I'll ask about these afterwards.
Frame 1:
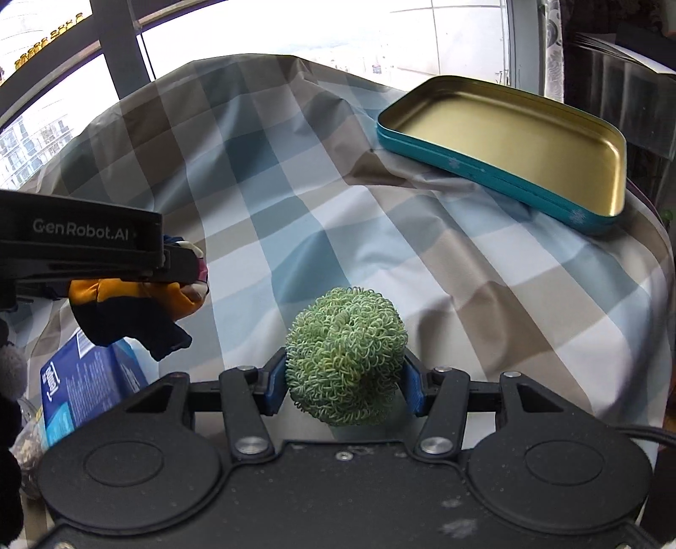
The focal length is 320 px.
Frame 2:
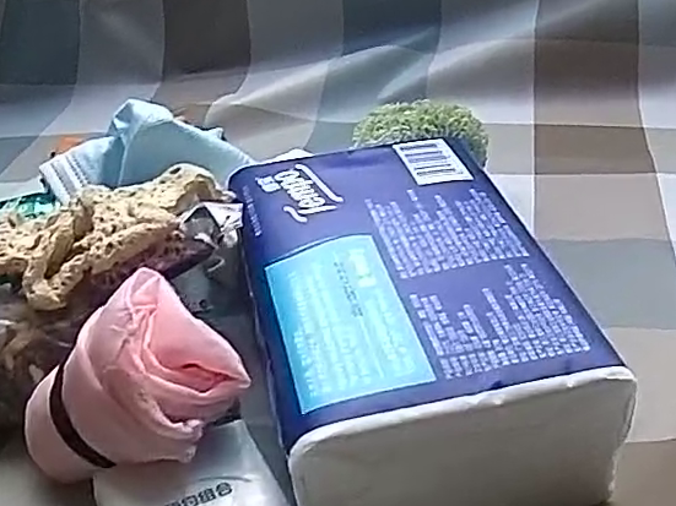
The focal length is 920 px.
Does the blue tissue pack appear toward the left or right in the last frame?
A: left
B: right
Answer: B
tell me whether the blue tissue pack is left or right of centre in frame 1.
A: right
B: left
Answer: B
